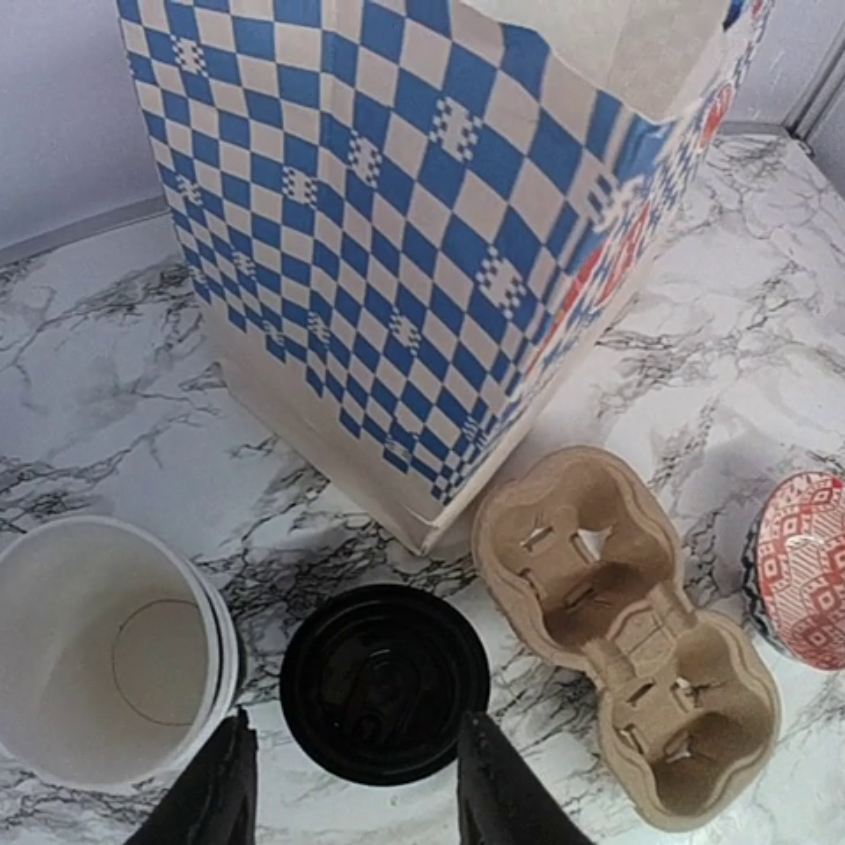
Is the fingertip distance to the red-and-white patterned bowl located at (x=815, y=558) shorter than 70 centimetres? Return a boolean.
true
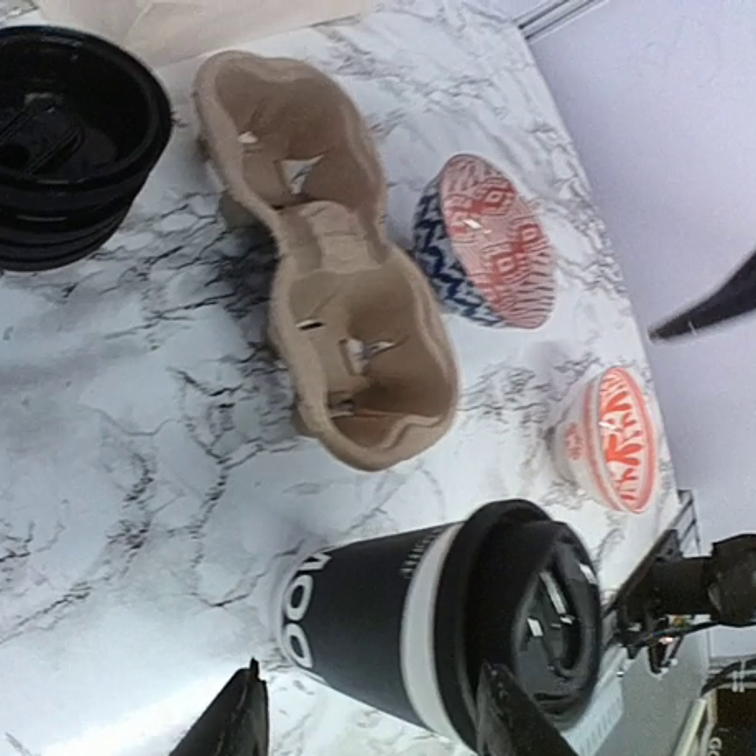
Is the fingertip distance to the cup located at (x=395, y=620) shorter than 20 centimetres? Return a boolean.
true
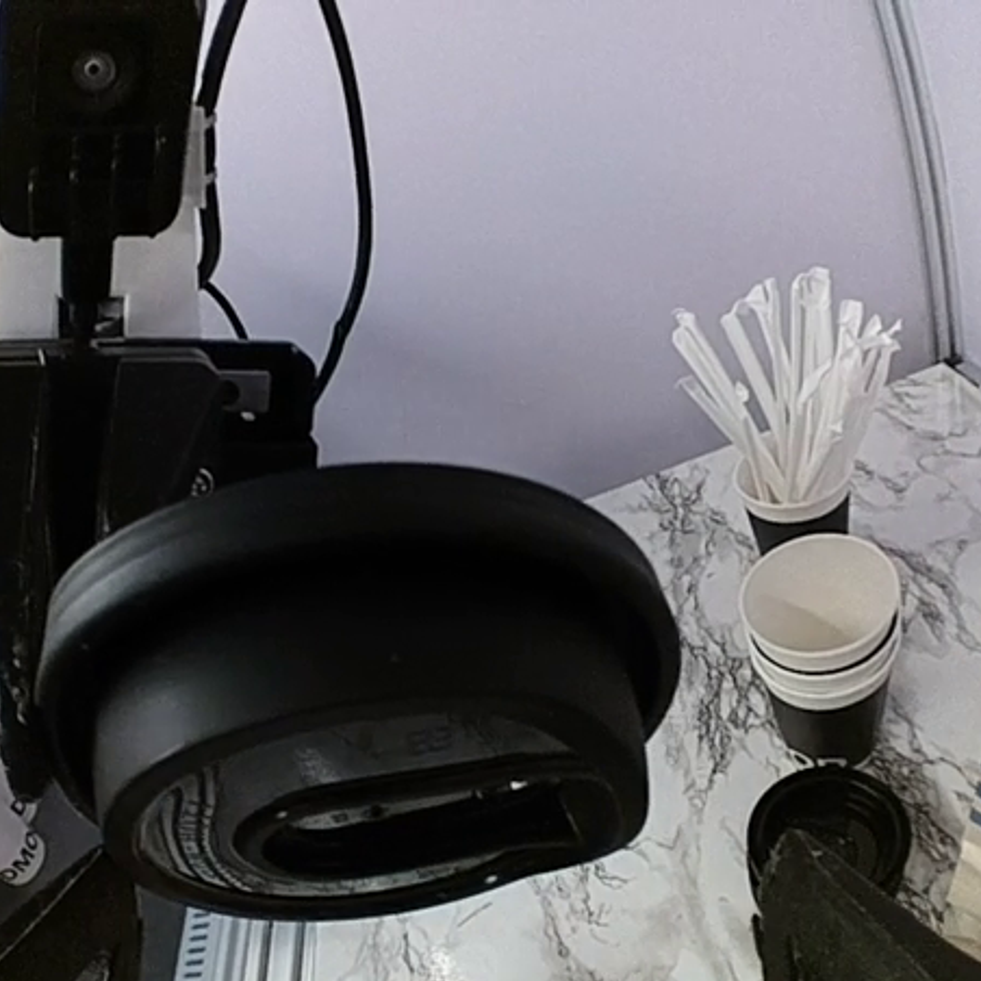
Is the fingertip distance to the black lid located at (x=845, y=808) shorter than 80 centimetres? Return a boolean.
true
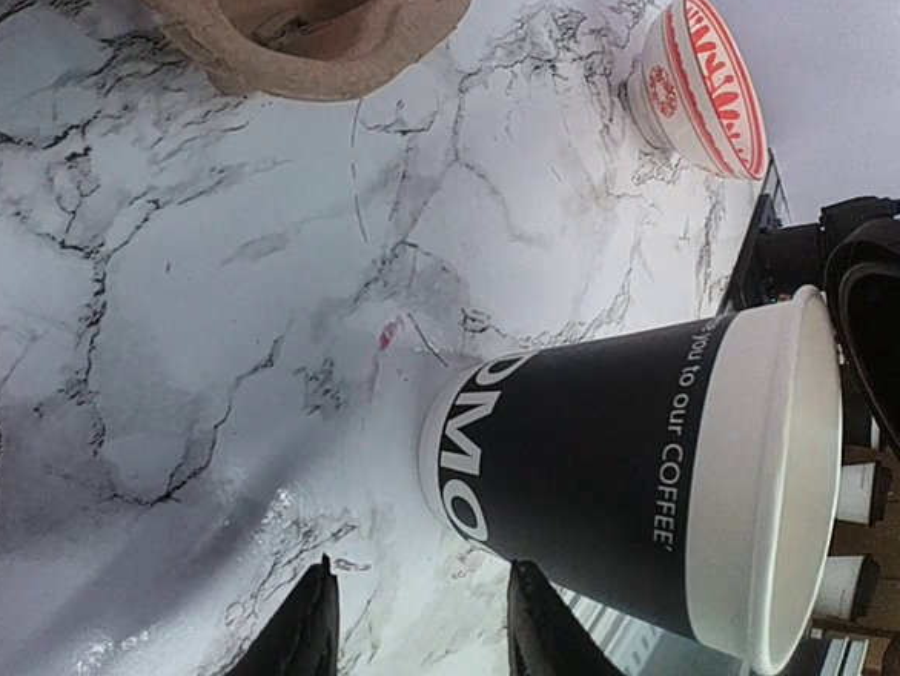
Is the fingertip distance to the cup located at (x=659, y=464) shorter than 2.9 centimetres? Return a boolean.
false
